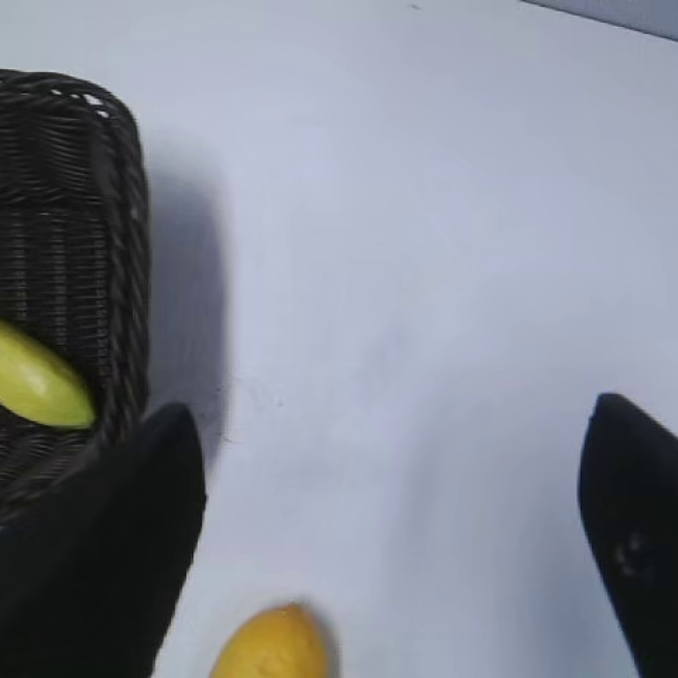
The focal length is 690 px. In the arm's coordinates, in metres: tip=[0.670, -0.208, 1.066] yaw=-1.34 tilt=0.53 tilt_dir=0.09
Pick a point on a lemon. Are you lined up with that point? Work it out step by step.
Lemon: at (280, 643)
Spot straight below the gripper: (349, 404)
Offset right in the picture ≈ -0.034 m
Offset up in the picture ≈ -0.115 m
Picture right, in the arm's axes = (cos(yaw), sin(yaw)) = (cos(-1.34), sin(-1.34)) = (0.229, -0.973)
Picture up, in the arm's axes = (-sin(yaw), cos(yaw)) = (0.973, 0.229)
Move = offset right × picture right + offset up × picture up = -0.034 × (0.229, -0.973) + (-0.115) × (0.973, 0.229) = (-0.120, 0.007) m
Target = tip + move = (0.670, -0.208) + (-0.120, 0.007) = (0.550, -0.201) m
Distance to move = √((-0.120)² + 0.007²) = 0.120 m
Lined up (within 0.02 m)? 0.120 ≥ 0.02, so no
